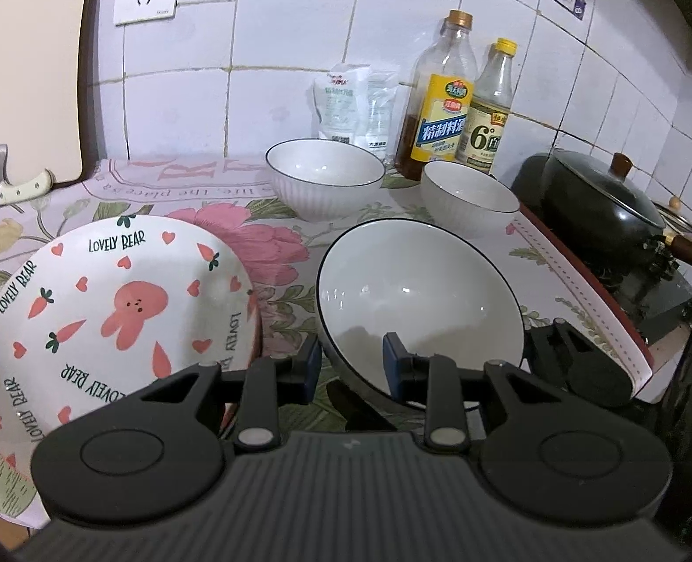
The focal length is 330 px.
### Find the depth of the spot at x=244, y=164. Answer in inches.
15.8 inches

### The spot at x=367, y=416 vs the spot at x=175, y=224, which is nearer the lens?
The spot at x=367, y=416

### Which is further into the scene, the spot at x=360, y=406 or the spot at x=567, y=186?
The spot at x=567, y=186

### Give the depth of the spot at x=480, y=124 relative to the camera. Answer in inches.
16.3 inches

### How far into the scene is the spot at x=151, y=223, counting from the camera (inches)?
8.2 inches

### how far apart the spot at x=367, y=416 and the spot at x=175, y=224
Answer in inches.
7.2 inches

